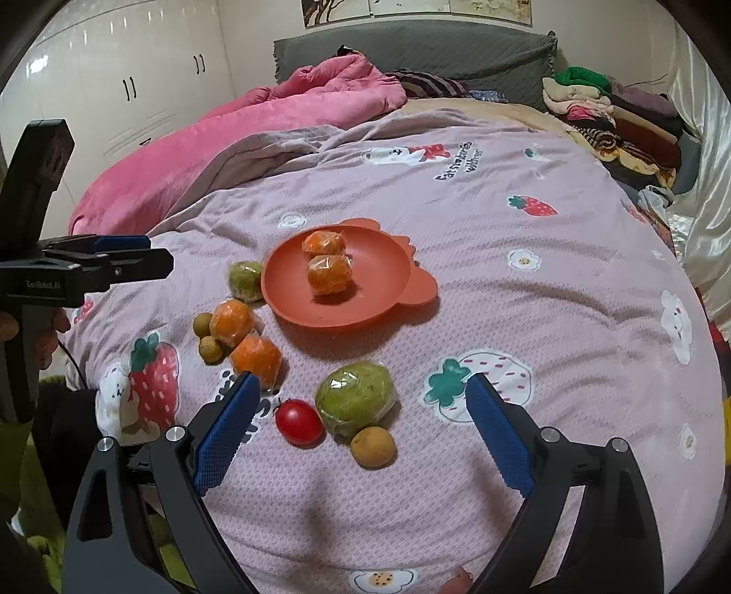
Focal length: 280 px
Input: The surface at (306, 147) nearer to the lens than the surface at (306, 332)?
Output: No.
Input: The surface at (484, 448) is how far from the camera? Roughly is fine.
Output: Roughly 14 cm.
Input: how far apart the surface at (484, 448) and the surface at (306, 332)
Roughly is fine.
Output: Roughly 16 cm.
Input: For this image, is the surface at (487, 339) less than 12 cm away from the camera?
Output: No.
